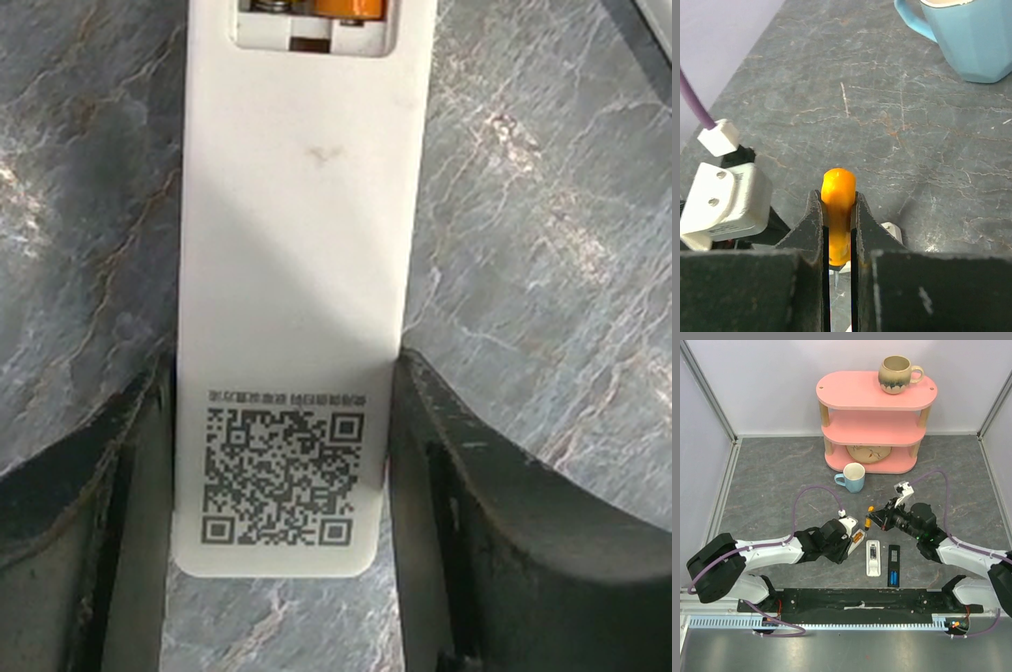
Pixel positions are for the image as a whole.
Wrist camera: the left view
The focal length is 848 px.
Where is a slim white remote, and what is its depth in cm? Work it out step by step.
Location: (296, 180)
Endpoints: (184, 157), (419, 166)
Size in the image = √((419 - 184)² + (166 - 157)²) = 235 px
True size ≈ 3.4 cm
Distance = focal length × true size / size in the image = 848 × 3.4 / 235 = 12.3 cm
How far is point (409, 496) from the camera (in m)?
0.112
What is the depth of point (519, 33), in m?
0.145
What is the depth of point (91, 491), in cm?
8.7
